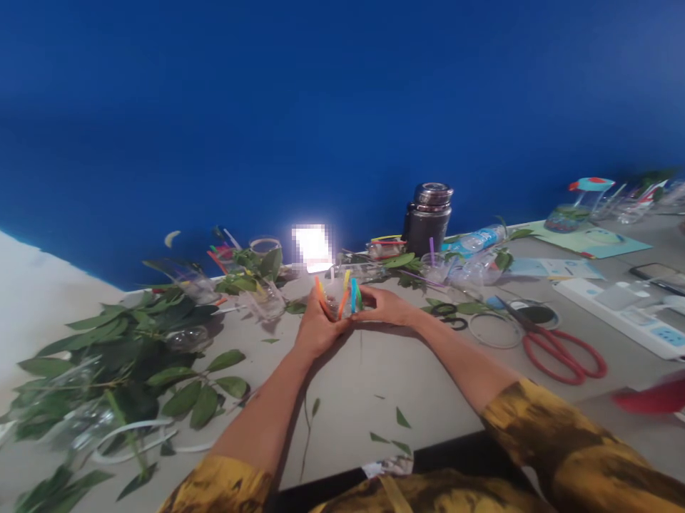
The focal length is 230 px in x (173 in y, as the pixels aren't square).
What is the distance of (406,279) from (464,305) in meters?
0.139

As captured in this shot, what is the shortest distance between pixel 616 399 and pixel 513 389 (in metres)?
1.091

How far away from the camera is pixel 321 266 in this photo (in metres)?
0.570

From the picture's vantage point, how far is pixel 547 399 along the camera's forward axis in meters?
0.250

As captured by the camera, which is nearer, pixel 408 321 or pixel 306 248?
pixel 408 321

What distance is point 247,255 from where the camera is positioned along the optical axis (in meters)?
0.452

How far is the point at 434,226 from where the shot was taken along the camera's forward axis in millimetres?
447

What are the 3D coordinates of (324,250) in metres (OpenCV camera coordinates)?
(-0.045, -0.021, 0.568)

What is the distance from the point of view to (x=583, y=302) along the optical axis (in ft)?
1.353

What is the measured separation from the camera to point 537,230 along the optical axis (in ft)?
2.167

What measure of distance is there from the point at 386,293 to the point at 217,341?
0.351m

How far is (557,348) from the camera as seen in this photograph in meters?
0.359

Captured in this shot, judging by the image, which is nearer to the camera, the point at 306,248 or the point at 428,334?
the point at 428,334

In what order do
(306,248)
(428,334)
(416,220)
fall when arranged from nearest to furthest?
(428,334) < (416,220) < (306,248)

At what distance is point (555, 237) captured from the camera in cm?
61.9

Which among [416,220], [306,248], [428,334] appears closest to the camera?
[428,334]

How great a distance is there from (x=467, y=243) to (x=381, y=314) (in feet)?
1.270

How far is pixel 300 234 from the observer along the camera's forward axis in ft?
1.815

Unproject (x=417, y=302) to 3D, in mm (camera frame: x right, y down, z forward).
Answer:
(164, 133, 480)

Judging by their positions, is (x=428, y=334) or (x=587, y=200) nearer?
(x=428, y=334)

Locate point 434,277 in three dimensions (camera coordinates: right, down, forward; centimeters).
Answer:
(22.4, 6.7, 53.2)

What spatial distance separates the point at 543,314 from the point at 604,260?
314 mm

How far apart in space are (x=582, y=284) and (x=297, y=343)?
57.8 cm
